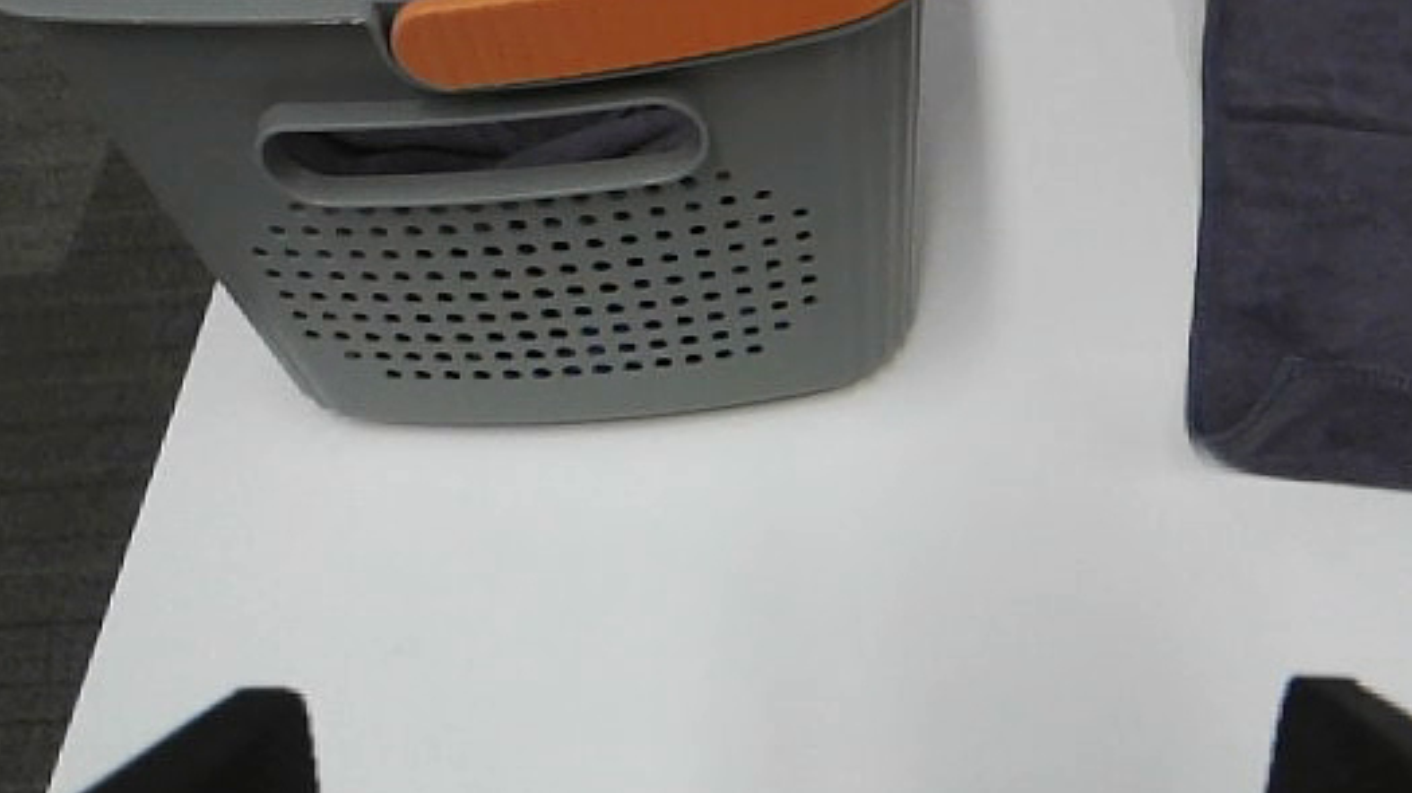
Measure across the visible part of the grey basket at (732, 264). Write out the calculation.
True span ~ 22.0 cm
Opposite edges: (112, 129), (913, 138)
Span in pixels = sqrt((913 - 112)**2 + (138 - 129)**2) = 801 px
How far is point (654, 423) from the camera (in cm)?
47.4
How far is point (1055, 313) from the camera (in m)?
0.487
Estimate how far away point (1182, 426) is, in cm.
45.3
